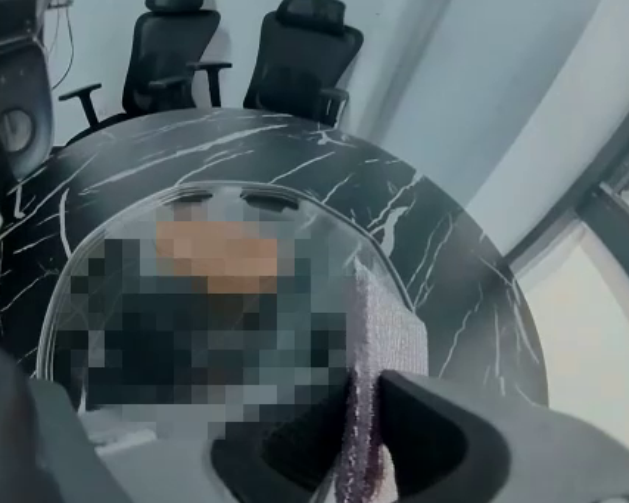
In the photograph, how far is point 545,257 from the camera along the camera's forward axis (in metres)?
0.416

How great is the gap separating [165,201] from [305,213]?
0.524 feet

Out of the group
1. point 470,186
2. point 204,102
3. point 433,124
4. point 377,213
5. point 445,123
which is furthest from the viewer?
point 204,102

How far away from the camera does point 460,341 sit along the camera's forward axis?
7.02 inches

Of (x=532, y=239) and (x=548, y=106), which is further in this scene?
(x=532, y=239)

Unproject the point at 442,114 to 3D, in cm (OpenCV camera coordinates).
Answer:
(35.8, -41.6, 52.2)

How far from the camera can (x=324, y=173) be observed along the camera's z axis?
34.7 cm

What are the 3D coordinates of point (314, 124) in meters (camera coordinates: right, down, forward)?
(-0.010, -0.312, 0.514)

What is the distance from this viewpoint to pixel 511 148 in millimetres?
276

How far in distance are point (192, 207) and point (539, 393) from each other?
1.449 feet

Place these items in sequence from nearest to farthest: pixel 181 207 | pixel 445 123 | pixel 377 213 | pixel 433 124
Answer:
pixel 181 207 < pixel 377 213 < pixel 445 123 < pixel 433 124

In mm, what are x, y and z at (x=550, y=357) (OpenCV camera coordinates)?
(621, 297, 349)

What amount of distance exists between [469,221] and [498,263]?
10.7 centimetres

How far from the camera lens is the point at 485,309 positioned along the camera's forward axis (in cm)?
21.2

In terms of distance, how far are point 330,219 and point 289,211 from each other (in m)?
0.049

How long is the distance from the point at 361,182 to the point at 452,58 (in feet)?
2.029

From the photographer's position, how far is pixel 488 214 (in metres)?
0.392

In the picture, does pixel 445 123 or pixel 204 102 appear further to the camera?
pixel 204 102

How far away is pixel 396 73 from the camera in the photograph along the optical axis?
81.8cm

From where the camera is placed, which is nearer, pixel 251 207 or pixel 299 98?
pixel 251 207

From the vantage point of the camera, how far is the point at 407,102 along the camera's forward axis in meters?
0.778

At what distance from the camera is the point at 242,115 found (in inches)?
17.95

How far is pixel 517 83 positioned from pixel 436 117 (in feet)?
1.041
